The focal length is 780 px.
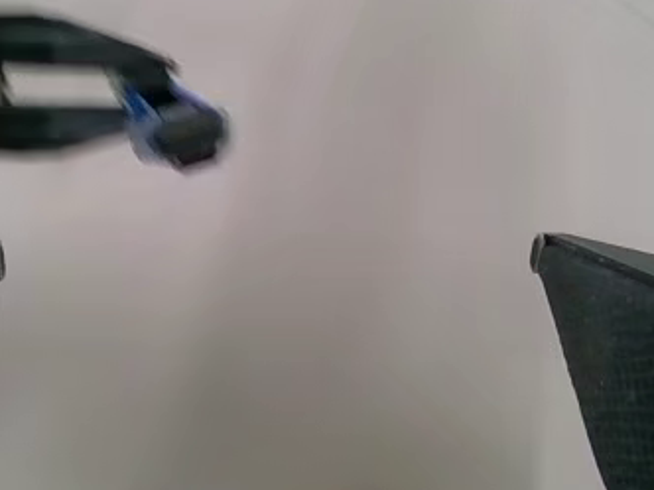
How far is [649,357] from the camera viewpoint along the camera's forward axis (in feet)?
0.263

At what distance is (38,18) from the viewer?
0.641ft

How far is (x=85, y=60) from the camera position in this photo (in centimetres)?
19.6

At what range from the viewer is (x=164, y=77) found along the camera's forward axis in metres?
0.197

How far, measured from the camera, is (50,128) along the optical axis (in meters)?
0.197

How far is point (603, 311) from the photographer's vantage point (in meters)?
0.090

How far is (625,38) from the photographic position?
0.300 metres

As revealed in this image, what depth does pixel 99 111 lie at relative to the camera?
0.648 feet
